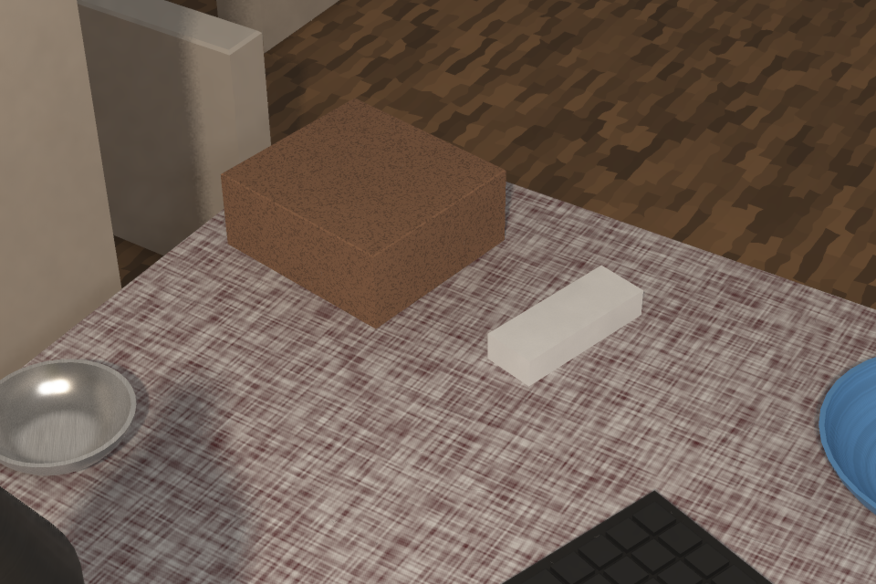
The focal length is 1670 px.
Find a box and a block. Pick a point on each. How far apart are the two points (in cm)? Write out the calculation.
Box: at (364, 210), depth ~ 102.2 cm
Block: at (564, 325), depth ~ 99.2 cm
Difference in the image plane ~ 13.8 cm
Depth difference = 102.2 - 99.2 = 3.0 cm
Distance = sqrt(difference in the image plane**2 + depth difference**2) = sqrt(13.8**2 + 3.0**2) = 14.1 cm
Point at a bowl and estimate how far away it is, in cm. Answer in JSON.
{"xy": [62, 415], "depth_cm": 95.5}
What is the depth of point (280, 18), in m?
2.648
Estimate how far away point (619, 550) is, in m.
0.852
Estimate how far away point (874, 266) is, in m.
2.200
